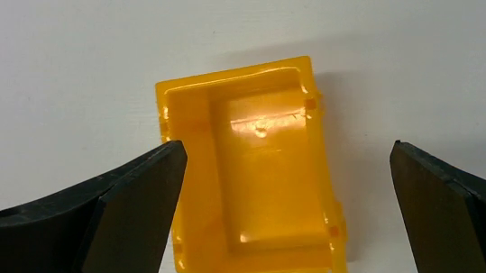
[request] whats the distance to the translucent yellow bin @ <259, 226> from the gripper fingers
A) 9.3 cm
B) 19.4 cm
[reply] B) 19.4 cm
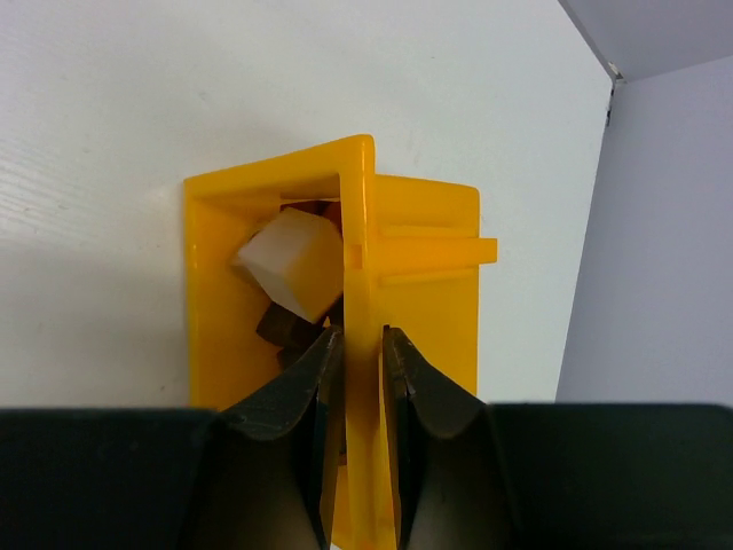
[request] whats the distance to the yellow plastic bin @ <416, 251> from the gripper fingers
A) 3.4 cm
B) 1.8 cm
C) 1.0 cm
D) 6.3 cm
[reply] A) 3.4 cm
